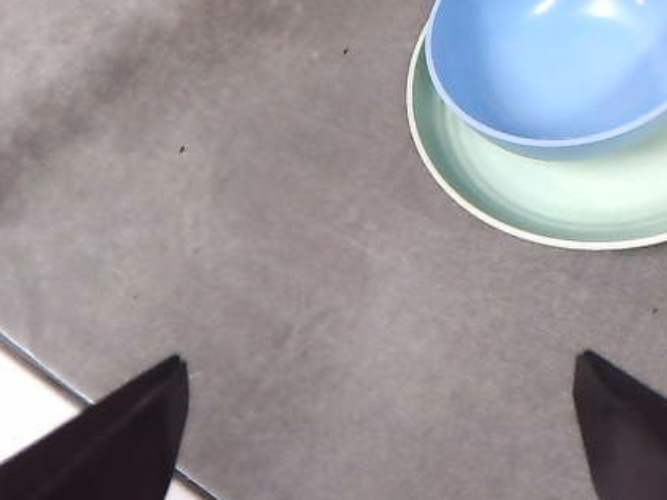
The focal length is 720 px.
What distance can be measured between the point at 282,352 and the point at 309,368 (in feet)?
0.061

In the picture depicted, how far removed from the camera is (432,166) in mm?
363

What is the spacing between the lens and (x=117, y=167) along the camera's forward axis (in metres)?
0.477

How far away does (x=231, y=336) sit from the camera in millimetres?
400

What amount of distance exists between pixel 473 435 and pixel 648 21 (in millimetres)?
235

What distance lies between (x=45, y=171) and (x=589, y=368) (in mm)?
460

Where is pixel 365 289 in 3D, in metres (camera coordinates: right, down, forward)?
(0.017, 0.021, 0.380)

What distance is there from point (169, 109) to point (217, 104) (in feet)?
0.119

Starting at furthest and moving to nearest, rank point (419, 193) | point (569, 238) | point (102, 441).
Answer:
point (419, 193) > point (569, 238) > point (102, 441)

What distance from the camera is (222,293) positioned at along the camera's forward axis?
41.3 cm

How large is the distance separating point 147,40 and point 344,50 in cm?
15.7

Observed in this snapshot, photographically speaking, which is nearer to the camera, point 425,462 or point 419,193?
point 425,462

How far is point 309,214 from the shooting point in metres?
0.410

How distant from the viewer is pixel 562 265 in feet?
1.131

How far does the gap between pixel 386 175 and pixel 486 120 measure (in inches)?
2.59

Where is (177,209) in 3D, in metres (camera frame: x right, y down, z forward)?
(-0.095, -0.025, 0.446)

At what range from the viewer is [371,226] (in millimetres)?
392

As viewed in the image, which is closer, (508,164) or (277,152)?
(508,164)

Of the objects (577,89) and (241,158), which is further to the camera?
(241,158)

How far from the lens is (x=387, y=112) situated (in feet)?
1.365

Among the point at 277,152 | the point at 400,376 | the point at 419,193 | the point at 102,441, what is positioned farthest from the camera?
the point at 277,152

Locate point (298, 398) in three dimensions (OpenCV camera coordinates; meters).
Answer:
(-0.017, 0.075, 0.372)

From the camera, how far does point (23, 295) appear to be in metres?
0.467
